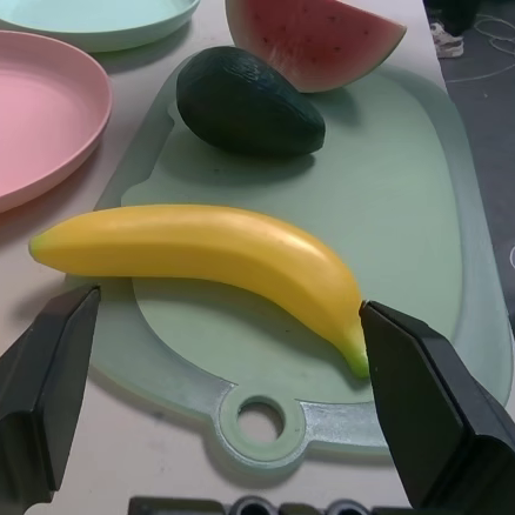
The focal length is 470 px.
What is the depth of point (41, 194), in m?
0.273
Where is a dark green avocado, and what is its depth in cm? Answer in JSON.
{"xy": [236, 102], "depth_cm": 26.5}
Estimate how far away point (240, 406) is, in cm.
18.8
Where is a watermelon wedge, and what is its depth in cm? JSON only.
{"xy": [323, 44], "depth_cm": 31.6}
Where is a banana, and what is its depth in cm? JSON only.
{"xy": [253, 252], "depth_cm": 20.4}
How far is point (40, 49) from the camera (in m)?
0.339
